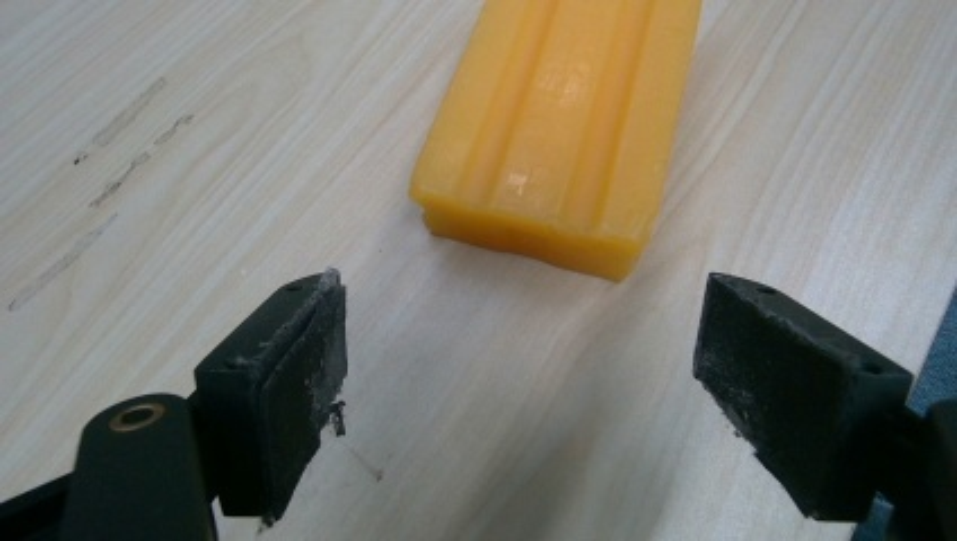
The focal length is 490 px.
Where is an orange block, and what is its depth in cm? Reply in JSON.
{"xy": [558, 120], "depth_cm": 14.5}
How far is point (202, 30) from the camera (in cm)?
21.9
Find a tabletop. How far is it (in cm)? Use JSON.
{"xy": [226, 136], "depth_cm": 19.5}
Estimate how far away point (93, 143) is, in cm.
20.1
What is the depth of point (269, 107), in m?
0.199
